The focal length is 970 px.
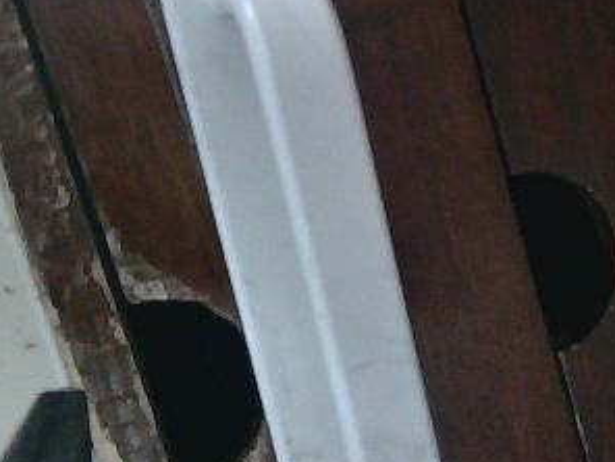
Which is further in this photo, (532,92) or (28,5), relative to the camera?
(532,92)

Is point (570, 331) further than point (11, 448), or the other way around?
point (570, 331)

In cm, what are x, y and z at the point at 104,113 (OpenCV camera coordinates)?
(-3.6, -2.1, 17.4)

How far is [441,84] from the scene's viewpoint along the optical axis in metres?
0.19

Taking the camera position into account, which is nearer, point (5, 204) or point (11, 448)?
point (11, 448)

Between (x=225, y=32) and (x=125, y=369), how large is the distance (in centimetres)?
6.5

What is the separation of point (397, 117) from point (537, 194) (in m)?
0.03

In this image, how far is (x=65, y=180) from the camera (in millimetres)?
175

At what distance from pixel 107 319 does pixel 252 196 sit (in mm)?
35

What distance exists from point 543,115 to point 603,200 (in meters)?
0.02

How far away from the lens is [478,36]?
0.19 m

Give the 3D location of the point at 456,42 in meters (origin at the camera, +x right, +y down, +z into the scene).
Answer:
(0.029, -0.037, 0.187)

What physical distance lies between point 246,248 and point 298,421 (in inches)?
1.35

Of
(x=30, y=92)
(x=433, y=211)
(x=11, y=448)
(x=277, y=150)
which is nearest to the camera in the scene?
(x=11, y=448)

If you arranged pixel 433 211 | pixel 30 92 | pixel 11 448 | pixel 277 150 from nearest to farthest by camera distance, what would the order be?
pixel 11 448 < pixel 277 150 < pixel 30 92 < pixel 433 211

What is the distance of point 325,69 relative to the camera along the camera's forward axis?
0.15m

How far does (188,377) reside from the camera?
0.19 meters

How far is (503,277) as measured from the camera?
0.20 meters

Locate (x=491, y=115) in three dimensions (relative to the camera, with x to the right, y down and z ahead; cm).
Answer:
(3.6, -2.3, 19.1)

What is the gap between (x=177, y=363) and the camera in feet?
0.61

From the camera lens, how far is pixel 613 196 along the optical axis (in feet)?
0.66

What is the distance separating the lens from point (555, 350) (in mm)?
203

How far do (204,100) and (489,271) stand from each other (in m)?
0.07
